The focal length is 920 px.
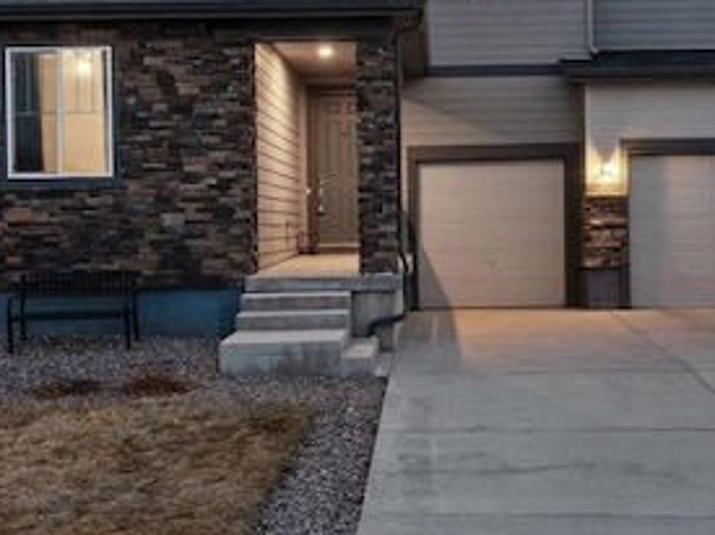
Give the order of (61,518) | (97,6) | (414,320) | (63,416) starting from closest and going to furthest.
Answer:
(61,518)
(63,416)
(97,6)
(414,320)

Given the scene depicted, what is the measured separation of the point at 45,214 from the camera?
34.6ft

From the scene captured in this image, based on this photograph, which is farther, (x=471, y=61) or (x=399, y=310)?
(x=471, y=61)

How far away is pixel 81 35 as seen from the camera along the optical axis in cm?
1046

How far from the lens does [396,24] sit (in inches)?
406

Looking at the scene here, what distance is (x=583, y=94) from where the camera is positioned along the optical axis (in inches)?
531

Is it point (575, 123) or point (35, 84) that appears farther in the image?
point (575, 123)

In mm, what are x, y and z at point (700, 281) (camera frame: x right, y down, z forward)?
(5092, 206, 13241)

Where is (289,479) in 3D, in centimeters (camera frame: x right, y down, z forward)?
(-40, 128, 562)

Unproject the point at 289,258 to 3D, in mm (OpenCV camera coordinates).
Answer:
(-898, -134, 12562)

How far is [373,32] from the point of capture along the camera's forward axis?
1025 centimetres

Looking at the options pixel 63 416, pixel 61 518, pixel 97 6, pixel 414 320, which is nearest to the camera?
pixel 61 518

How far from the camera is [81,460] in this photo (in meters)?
5.95

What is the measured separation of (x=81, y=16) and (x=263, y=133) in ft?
7.70

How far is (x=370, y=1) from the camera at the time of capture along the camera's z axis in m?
9.96

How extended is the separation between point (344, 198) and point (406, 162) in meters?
1.11

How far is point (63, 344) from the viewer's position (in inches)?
397

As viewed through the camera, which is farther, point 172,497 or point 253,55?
point 253,55

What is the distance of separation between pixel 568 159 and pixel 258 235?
544cm

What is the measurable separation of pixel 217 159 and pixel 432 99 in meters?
4.73

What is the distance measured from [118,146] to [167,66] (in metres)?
1.06

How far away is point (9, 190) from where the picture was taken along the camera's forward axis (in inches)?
416

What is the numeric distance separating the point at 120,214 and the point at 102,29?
2.08 metres
